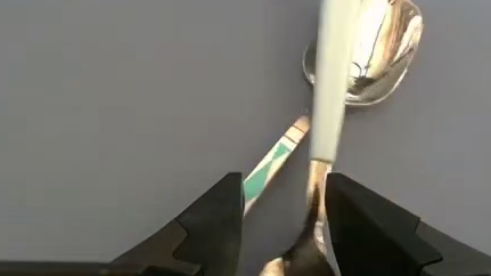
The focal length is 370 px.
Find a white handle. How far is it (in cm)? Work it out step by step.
Location: (340, 1)
Edge pixels: (318, 47), (352, 53)
Size in the image = sqrt((352 - 318)**2 + (53 - 47)**2) = 35 px
Physical size ~ 1.1 cm
Depth = focal length * physical size / size in the image = 370 * 1.1 / 35 = 11.6 cm
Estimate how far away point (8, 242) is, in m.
0.10
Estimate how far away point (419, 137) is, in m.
0.12
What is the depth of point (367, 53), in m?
0.13
